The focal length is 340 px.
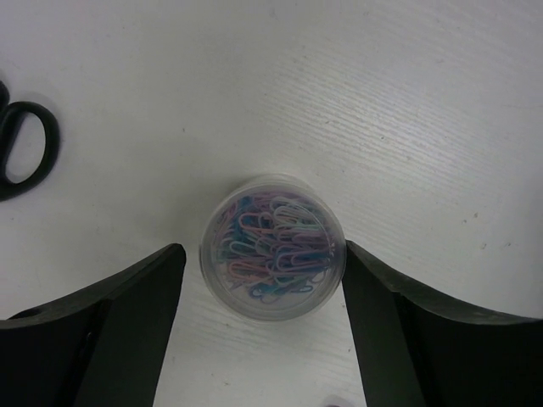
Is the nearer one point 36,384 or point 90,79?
point 36,384

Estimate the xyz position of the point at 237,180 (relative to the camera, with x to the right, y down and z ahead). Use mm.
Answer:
(-19, -14, 180)

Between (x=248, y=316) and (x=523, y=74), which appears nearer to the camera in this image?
(x=248, y=316)

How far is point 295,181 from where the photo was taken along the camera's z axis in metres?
0.181

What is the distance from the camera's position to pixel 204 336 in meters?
0.194

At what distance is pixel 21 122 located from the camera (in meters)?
0.170

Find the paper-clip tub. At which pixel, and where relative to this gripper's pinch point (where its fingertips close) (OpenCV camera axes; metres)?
(271, 246), offset (0.005, -0.003, -0.012)

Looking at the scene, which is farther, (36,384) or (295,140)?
(295,140)

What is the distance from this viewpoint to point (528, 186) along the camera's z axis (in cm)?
18.4

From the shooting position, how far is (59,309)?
79 millimetres

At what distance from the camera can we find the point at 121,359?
0.089 metres

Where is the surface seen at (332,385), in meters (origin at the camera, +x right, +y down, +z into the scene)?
(0.036, 0.108, 0.200)

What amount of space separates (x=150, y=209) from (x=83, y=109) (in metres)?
0.062

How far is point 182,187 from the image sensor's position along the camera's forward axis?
0.180 meters

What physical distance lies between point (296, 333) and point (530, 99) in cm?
18.2

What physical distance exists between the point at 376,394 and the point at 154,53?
177 millimetres

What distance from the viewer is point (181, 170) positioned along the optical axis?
17.9 centimetres

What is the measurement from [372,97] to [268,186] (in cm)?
8.5
